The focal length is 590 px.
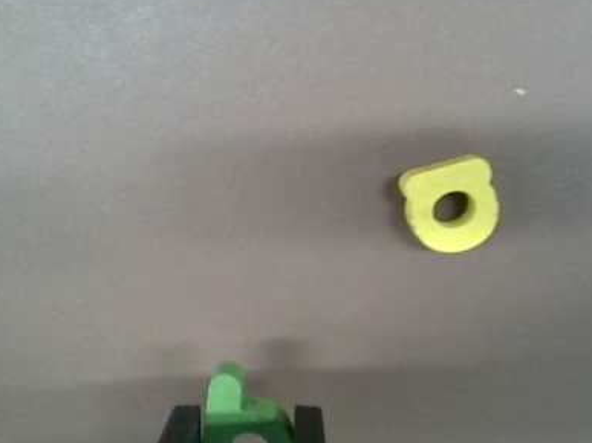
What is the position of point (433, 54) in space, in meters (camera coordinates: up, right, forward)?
(0.046, 0.038, 0.164)

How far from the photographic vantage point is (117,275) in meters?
0.178

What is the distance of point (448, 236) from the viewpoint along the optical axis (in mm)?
167

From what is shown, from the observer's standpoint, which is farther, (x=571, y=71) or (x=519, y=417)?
(x=519, y=417)

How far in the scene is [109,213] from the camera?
0.174 metres

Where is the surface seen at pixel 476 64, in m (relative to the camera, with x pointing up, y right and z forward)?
(0.043, 0.050, 0.164)

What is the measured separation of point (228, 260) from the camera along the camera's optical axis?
6.96 inches

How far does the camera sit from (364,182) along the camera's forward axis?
0.563 feet

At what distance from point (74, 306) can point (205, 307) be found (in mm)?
41

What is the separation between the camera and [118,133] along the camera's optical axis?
169mm

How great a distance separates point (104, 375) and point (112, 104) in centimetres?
8.4

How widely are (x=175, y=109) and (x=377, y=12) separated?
6.2 cm

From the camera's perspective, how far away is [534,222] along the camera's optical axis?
17.4 cm

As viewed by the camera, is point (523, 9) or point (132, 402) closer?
point (523, 9)

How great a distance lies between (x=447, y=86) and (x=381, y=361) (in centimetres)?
8.5

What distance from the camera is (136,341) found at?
0.183 meters
